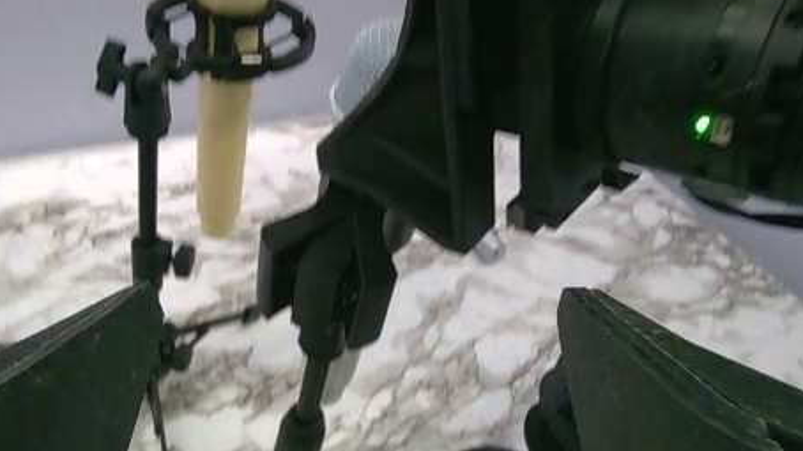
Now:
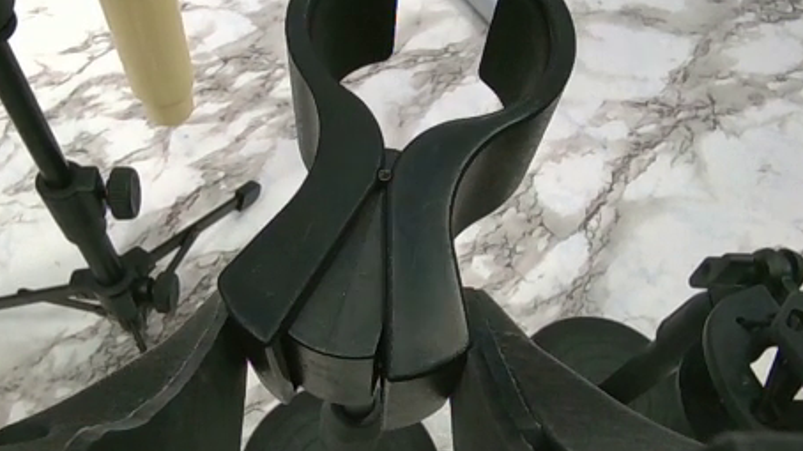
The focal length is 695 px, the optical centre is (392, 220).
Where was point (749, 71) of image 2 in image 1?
[657, 296]
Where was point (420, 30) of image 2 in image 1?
hidden
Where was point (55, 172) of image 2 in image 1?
[148, 235]
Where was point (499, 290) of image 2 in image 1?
[434, 419]
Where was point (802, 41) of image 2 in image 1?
[702, 282]
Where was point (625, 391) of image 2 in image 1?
out of view
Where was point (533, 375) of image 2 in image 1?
on the gripper
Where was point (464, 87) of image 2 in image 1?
[430, 272]
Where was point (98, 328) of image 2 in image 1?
hidden
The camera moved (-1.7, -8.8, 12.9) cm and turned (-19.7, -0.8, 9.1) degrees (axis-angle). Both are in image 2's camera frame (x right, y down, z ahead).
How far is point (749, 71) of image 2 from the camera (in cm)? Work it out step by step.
In image 1: (657, 296)
Lens distortion: small
Corrected for the turn = (657, 296) rotated by (19.7, 0.8, -9.1) degrees = (667, 8)
Disparity in x = 667 - 749 = -82 px
Pixels from centre = 667 - 392 = 275 px
Depth = (focal length * move right - pixels from centre * move ahead) / disparity = (695 * (-1.7) - 275 * 12.9) / (-82) = (-1181.5 - 3547.5) / (-82) = -4729 / (-82) = 57.7 cm
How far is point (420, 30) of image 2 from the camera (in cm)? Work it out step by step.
In image 1: hidden, so can't triangulate
Estimated depth ≈ 55.3 cm
